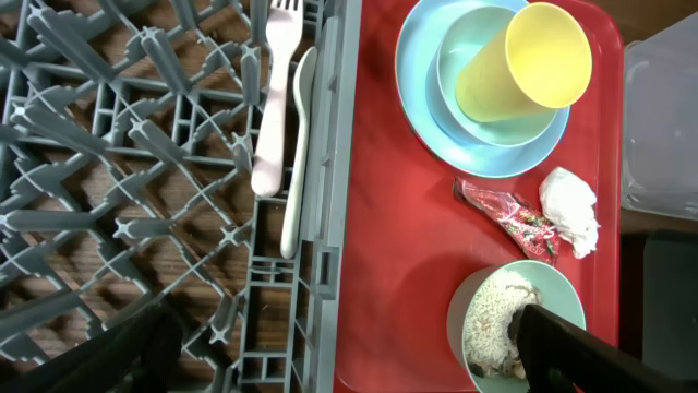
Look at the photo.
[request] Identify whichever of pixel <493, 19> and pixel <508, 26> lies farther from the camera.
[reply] pixel <493, 19>
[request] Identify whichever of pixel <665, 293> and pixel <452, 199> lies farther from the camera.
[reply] pixel <665, 293>
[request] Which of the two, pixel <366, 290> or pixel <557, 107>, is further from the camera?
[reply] pixel <366, 290>
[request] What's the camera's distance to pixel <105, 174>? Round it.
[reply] about 26 cm
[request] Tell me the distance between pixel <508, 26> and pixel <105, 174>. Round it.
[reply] about 31 cm
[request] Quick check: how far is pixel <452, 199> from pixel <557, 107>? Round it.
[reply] about 11 cm
